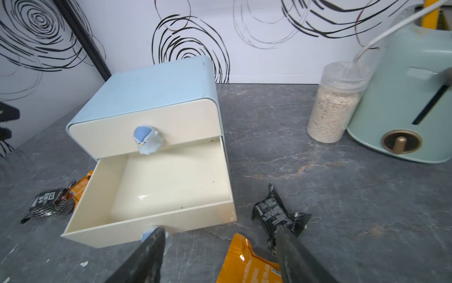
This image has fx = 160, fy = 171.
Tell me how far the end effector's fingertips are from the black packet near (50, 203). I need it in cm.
37.1 centimetres.
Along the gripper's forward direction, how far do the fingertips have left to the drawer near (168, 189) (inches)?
4.3 inches.
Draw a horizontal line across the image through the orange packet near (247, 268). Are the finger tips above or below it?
Above.
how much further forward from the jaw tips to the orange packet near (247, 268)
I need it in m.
0.042 metres.
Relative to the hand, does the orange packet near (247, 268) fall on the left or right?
Right.
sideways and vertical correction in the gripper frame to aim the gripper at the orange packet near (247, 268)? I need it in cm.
Right 3.0 centimetres, down 12.1 centimetres.
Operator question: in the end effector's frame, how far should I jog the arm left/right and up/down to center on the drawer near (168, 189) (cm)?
Left 7.6 centimetres, down 6.9 centimetres.
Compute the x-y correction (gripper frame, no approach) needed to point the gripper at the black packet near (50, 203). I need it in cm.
Left 31.3 centimetres, down 13.7 centimetres.
